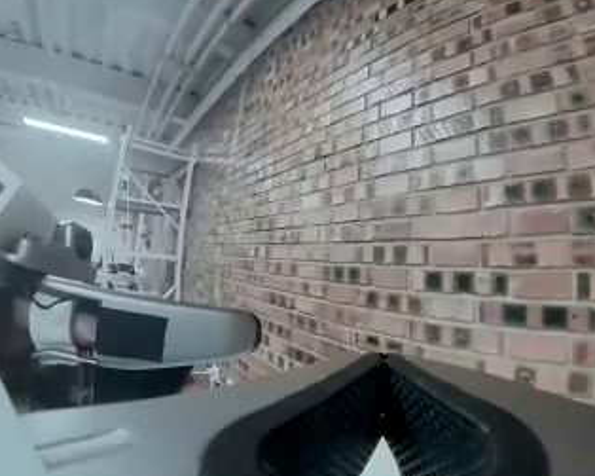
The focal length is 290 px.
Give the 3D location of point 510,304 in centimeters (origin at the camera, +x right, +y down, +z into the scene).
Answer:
(39.5, 13.7, 43.7)

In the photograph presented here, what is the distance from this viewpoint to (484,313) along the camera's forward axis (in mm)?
481

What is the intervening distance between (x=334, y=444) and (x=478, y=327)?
552mm

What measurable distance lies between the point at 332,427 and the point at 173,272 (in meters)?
2.809

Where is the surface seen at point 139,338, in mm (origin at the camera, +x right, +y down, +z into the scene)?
(-72, 44, 125)

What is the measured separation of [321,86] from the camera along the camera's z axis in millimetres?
1067

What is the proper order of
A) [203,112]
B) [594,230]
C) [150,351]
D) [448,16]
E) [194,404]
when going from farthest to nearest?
[203,112], [448,16], [594,230], [150,351], [194,404]

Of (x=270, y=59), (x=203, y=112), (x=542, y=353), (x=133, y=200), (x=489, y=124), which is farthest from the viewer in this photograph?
(x=203, y=112)

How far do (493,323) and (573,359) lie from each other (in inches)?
6.60

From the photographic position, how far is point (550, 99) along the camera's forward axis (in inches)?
14.81

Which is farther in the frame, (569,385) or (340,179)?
(340,179)

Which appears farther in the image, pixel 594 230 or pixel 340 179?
pixel 340 179

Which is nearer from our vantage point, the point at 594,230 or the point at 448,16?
the point at 594,230

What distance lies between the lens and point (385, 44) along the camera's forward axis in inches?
31.02

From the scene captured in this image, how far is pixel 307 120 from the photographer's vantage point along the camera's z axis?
3.637 feet

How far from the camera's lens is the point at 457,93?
1.844 ft

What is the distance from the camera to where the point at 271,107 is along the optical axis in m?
1.417

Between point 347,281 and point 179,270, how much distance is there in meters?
2.061

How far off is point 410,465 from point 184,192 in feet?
9.048

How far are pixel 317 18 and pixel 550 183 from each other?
134.1cm

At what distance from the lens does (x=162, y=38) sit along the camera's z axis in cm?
239.9

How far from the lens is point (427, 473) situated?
0.070 meters

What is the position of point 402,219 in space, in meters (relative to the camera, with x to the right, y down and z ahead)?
(0.259, -0.047, 0.678)
